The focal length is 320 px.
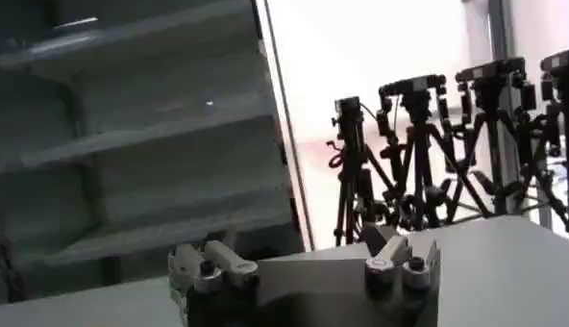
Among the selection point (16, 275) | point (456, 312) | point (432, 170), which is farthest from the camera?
point (432, 170)

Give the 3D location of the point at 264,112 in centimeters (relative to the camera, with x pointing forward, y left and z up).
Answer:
(105.0, 6.4, 16.8)

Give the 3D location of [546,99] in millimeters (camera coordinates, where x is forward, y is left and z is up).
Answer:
(1228, -1046, 255)

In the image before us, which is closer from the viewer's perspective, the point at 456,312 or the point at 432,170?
the point at 456,312

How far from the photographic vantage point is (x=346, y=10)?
1498 millimetres

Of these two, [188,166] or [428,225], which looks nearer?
[428,225]

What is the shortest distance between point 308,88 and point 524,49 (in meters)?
1.044

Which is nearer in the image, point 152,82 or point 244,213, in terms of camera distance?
point 244,213

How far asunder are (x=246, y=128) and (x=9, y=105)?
840 millimetres

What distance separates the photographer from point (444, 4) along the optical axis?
1.487m

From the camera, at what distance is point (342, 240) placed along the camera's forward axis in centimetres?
145.0

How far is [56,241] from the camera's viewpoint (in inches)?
47.55

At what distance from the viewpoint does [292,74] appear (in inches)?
59.97

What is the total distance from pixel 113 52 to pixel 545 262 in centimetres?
136.6

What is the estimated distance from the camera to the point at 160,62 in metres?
1.421

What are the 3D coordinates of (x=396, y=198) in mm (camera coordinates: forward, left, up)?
(1153, -411, -128)

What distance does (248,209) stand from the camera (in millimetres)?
1177

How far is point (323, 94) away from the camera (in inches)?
60.28

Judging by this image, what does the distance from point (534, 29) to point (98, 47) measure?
73.60 inches

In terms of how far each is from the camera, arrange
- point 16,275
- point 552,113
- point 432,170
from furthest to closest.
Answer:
point 432,170, point 552,113, point 16,275

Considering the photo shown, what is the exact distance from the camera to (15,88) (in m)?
1.171

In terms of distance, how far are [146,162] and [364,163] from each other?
96.5 centimetres

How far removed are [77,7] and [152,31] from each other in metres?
0.638
